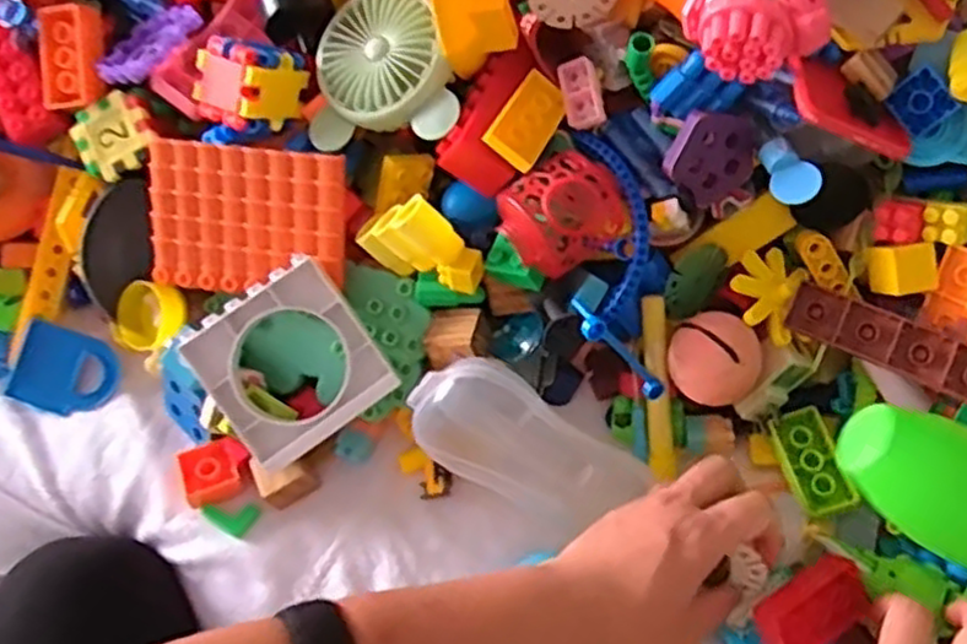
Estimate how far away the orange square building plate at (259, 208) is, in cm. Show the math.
Endpoints: (149, 217), (346, 217)
True span ≈ 12.2 cm
Span in pixels = 346 - 149 = 197 px
Focal length ≈ 850 px
Depth = focal length · true span / span in pixels = 850 · 12.2 / 197 = 52.6 cm
